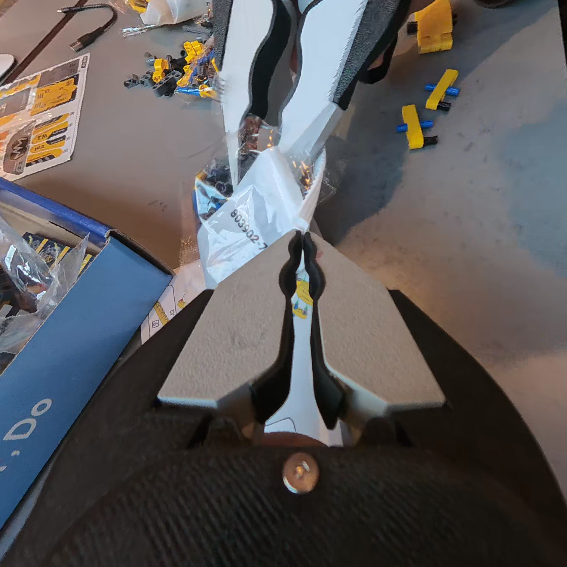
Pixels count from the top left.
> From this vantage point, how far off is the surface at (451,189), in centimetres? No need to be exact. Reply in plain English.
Looking through the camera, the surface at (451,189) is about 18 cm away.
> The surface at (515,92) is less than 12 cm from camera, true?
no
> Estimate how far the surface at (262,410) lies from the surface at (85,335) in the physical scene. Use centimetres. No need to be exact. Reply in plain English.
The Euclidean distance from the surface at (85,335) to the surface at (262,410) measures 13 cm.
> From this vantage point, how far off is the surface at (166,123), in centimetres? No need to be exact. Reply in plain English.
In camera coordinates, the surface at (166,123) has a depth of 28 cm.
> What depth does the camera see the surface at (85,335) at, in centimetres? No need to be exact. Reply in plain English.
The surface at (85,335) is at a depth of 17 cm.
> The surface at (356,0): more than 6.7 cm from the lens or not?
yes
